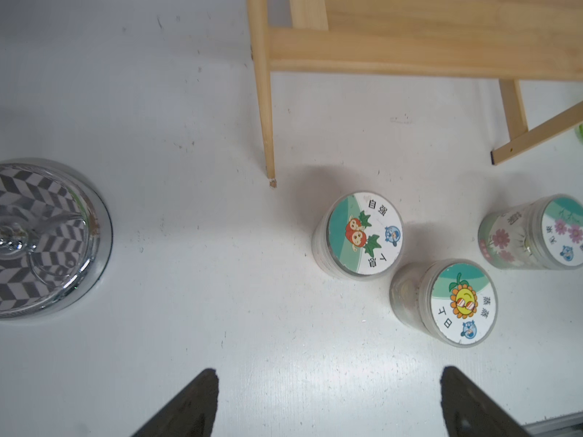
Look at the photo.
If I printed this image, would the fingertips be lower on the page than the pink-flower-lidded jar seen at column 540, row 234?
yes
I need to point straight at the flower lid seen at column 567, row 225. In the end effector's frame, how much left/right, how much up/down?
right by 29 centimeters / down by 3 centimeters
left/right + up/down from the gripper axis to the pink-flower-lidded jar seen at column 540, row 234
right by 25 centimeters / down by 4 centimeters
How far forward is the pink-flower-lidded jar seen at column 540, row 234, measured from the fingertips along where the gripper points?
18 centimeters
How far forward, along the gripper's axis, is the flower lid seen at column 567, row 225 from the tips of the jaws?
20 centimeters
